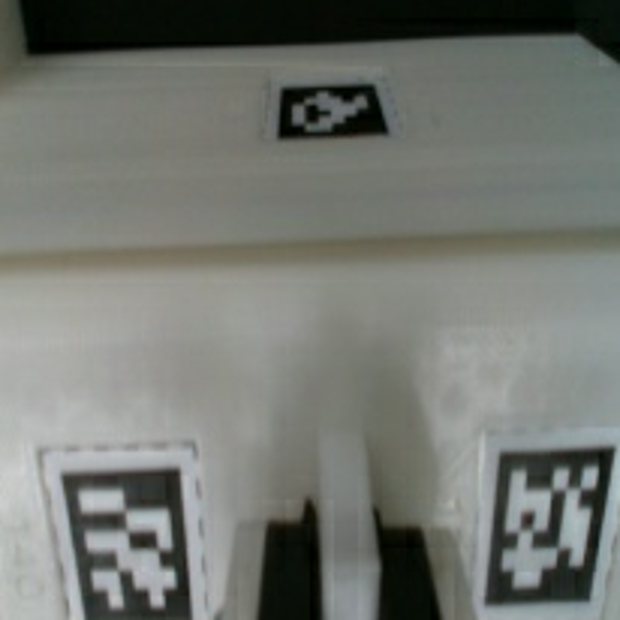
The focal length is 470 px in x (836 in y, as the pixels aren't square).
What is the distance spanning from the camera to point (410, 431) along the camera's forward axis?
70mm

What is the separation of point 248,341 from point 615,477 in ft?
0.208

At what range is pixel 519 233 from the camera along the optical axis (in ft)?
0.227

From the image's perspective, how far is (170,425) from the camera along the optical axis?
0.222ft

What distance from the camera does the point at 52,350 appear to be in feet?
0.208

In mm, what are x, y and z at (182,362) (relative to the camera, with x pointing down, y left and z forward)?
(4, 17, 65)

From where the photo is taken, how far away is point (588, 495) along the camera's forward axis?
0.081 meters

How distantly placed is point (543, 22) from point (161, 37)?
0.093 meters

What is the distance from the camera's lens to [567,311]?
71 millimetres

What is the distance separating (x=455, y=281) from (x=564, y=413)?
0.94 inches

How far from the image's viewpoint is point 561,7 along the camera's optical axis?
11.5cm

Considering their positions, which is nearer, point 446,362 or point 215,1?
point 446,362

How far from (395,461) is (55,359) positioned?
0.048 m

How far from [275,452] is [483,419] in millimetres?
33

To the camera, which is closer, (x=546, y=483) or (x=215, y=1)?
(x=546, y=483)

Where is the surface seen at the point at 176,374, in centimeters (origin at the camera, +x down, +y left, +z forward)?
(0.5, 1.8, 6.5)

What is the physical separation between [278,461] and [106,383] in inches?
0.96

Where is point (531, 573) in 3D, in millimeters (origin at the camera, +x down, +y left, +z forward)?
(27, -40, 86)

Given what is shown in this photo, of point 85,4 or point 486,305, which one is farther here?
point 85,4

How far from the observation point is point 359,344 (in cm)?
6.5

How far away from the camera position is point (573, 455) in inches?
3.10
